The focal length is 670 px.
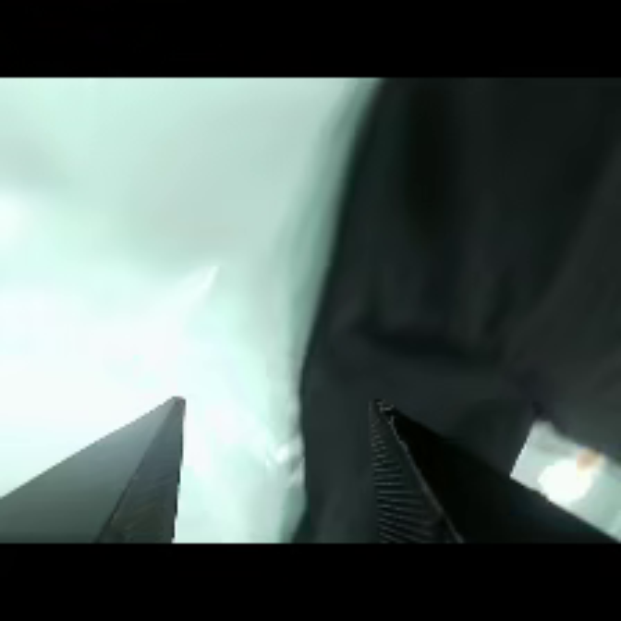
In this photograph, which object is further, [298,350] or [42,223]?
[298,350]

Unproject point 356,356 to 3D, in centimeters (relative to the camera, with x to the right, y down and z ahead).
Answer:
(3.5, 1.8, 35.2)

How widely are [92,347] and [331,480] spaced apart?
0.18 m

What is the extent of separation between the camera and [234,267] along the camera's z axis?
0.925 ft

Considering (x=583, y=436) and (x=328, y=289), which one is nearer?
(x=328, y=289)

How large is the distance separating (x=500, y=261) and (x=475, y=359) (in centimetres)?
6.6

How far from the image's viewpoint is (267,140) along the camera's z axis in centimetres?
25.7

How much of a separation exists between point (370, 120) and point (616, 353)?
275 millimetres

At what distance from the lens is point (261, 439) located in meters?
0.35

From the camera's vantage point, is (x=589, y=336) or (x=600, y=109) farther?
(x=589, y=336)

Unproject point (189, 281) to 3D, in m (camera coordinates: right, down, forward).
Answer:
(-0.041, -0.016, 0.274)

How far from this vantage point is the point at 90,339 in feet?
0.87

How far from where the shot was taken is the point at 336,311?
0.33 metres

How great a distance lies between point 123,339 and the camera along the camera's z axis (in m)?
0.27

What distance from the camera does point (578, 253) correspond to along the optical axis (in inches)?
14.11

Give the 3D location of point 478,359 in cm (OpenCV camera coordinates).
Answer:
(10.6, 2.1, 37.5)

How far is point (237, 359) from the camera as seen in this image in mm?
309

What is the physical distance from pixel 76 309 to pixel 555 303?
0.26m

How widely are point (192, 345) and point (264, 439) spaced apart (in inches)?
3.20

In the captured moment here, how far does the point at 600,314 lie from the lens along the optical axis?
408 millimetres

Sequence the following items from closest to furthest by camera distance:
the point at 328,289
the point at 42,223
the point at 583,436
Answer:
the point at 42,223, the point at 328,289, the point at 583,436

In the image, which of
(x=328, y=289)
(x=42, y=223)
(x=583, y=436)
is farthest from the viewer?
(x=583, y=436)

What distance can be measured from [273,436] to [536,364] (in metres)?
0.17
